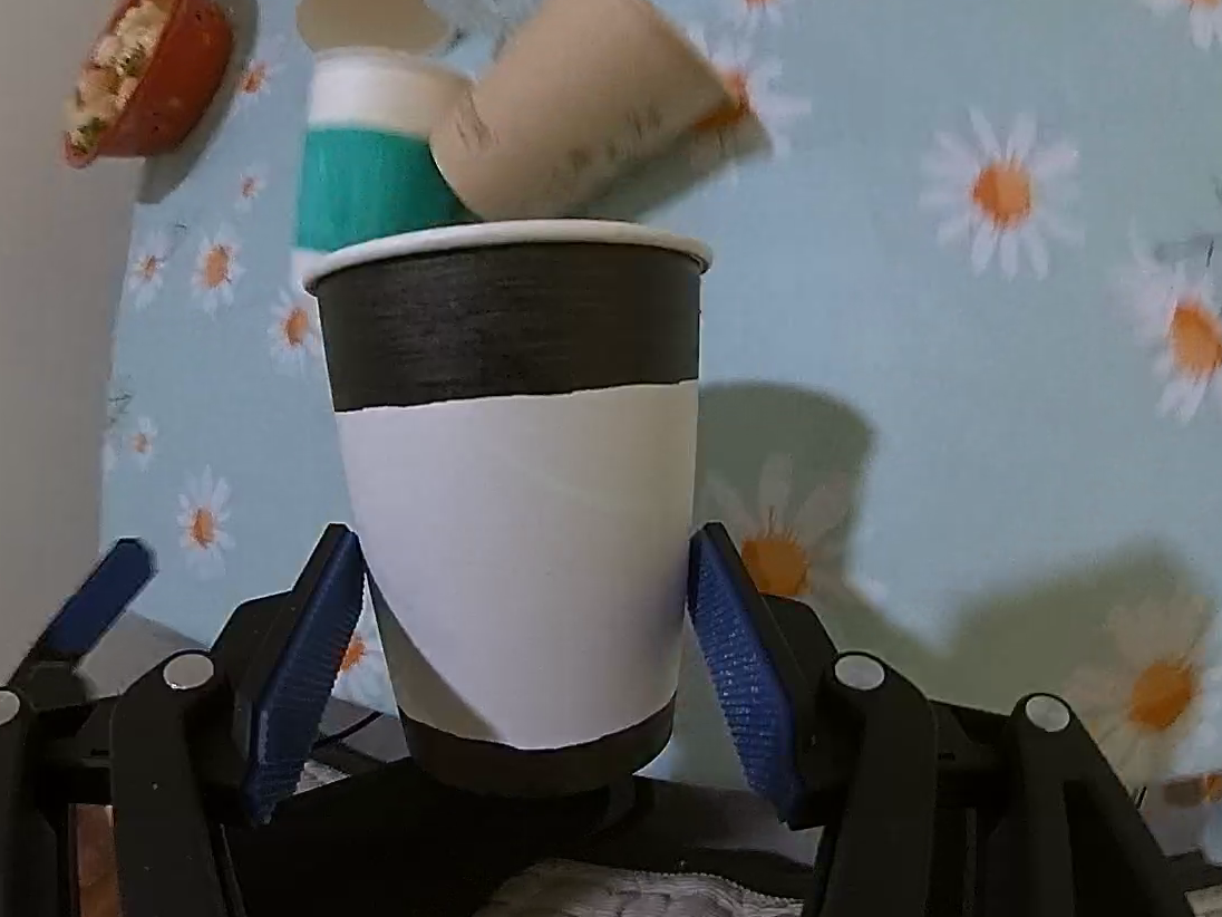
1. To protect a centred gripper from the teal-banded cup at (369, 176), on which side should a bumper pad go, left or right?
left
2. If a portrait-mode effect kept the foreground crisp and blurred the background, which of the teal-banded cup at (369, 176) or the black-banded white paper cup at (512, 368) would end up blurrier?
the teal-banded cup
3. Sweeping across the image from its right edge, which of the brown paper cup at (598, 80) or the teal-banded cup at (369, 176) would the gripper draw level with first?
the brown paper cup
